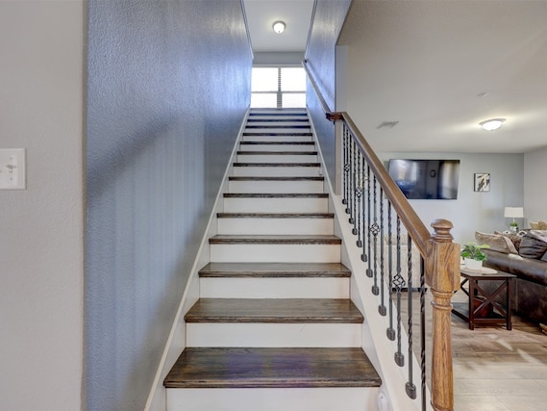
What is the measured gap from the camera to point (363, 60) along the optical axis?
2819mm

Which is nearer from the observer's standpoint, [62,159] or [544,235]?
[62,159]

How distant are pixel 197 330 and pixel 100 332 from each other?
0.75m

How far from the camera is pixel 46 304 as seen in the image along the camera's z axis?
783 mm

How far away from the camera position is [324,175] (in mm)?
2793

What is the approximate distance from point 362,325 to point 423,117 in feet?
14.0

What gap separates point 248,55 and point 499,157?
6.80 metres

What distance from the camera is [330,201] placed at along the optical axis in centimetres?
246

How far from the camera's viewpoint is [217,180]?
95.0 inches

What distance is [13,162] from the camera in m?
0.77

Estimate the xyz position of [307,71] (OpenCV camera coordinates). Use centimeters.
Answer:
(48, -189, 416)

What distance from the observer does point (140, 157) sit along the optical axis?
1.07 metres

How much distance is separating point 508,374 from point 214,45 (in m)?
3.26

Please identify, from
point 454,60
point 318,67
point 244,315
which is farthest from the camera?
point 318,67

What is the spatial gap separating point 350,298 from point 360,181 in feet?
2.55

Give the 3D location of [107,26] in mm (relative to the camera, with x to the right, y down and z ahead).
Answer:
(-482, -518, 856)

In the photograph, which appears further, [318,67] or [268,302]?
[318,67]

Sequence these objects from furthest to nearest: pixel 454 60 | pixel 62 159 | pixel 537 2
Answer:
1. pixel 454 60
2. pixel 537 2
3. pixel 62 159

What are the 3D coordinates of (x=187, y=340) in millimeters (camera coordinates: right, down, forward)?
(-447, 704, 1542)

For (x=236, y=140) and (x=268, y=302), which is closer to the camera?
(x=268, y=302)

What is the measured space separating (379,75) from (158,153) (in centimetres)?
281

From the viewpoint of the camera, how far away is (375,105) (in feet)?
13.5

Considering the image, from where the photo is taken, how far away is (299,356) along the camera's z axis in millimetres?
1449
